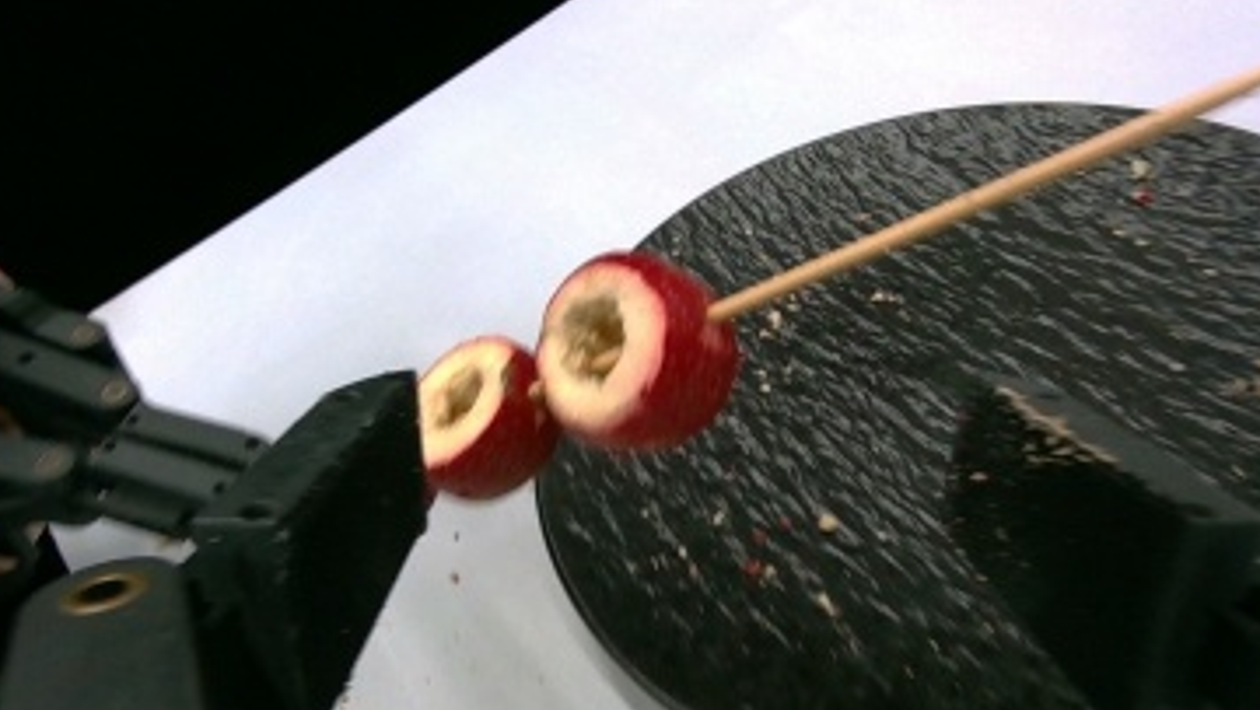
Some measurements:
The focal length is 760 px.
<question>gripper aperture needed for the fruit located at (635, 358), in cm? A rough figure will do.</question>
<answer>Roughly 3 cm.</answer>
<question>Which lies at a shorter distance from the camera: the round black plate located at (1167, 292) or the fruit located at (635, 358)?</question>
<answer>The fruit.</answer>
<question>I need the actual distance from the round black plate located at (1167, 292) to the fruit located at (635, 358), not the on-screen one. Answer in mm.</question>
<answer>Roughly 146 mm.</answer>
